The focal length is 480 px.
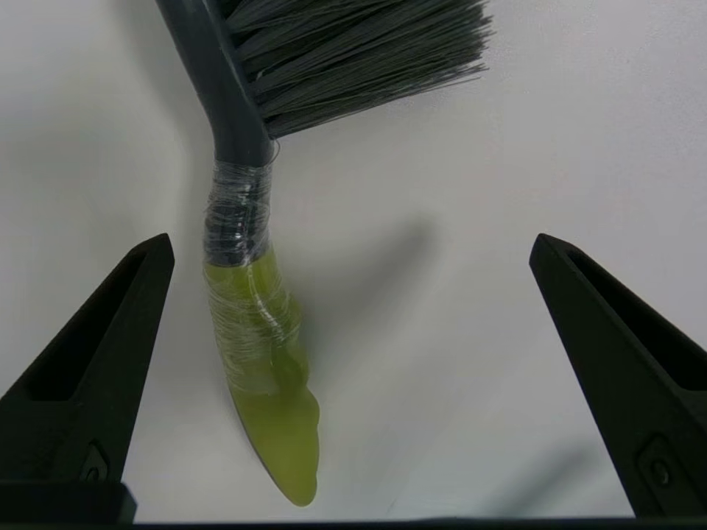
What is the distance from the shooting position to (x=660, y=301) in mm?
181

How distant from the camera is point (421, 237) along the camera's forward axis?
171 mm

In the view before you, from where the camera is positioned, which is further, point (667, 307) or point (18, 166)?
point (667, 307)

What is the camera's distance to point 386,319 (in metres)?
0.184

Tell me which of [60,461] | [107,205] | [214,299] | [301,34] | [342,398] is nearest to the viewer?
[60,461]

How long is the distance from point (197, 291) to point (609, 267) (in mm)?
152

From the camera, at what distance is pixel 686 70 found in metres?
0.152

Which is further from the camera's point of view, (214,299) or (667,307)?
(667,307)

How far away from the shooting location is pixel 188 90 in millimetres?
153

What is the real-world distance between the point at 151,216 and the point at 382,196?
0.274ft

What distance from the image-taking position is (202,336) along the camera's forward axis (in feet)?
0.614

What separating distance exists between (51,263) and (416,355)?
146mm

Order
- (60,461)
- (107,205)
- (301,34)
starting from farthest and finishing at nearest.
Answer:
(107,205) > (301,34) > (60,461)

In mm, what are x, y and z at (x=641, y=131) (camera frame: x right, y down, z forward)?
(92, -43, 158)

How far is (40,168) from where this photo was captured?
161mm

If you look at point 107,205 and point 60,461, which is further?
point 107,205

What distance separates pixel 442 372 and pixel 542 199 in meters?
0.076

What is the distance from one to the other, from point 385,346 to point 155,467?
0.408 feet

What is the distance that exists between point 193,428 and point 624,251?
0.610 feet

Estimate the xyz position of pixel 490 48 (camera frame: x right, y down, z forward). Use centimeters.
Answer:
(4.2, -6.6, 14.9)

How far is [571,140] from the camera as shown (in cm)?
15.9

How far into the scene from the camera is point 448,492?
0.217 m

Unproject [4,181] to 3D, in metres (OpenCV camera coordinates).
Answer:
(-0.126, -0.030, 0.163)
